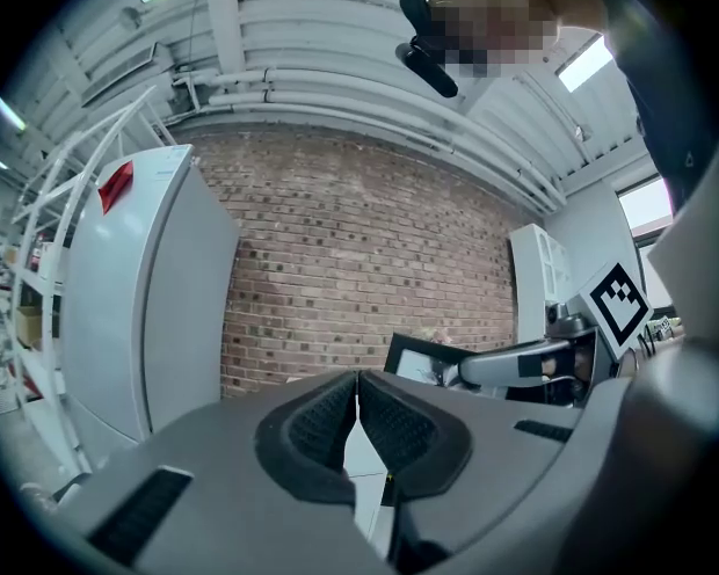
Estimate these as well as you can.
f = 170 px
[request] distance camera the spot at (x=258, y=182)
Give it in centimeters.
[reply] 96.7 cm
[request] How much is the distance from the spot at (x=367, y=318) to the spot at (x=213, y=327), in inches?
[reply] 31.5 in
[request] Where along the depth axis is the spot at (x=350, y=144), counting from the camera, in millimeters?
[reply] 1193 mm
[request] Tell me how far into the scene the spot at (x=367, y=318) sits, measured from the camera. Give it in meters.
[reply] 1.016 m
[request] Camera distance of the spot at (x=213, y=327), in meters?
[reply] 0.667 m
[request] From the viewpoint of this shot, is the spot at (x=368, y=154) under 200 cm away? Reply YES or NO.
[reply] YES
